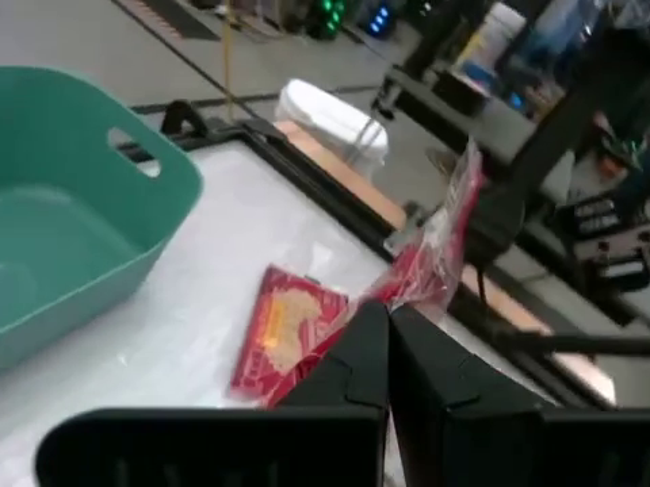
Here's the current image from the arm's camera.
1. In terms of depth, which comes first from the camera: the point at (587,272) or the point at (364,35)?
A: the point at (364,35) B: the point at (587,272)
B
2. Work out how far the point at (526,284) is from the camera's viewpoint.
A: 332.7 centimeters B: 205.8 centimeters C: 78.7 centimeters D: 127.2 centimeters
C
3. does the point at (186,298) sit further than 80 centimeters away from the lens
A: No B: Yes
A
4. Which one is more distant from the lens: the point at (360,83) or the point at (146,292)?
A: the point at (360,83) B: the point at (146,292)
A
5. Estimate how far the point at (587,272) lies from the point at (459,61) in the physical scene.
A: 104.8 centimeters B: 200.0 centimeters C: 54.9 centimeters D: 28.8 centimeters
A
6. Work out how far the point at (360,83) is from the point at (186,298).
A: 260.0 centimeters B: 415.0 centimeters
B
7. Camera distance of the point at (459,61)?
A: 32.1 centimeters B: 114.5 centimeters C: 74.9 centimeters D: 49.0 centimeters
B
8. How far is the point at (526,284) from the point at (364,35)?
A: 537.3 centimeters B: 356.9 centimeters
A
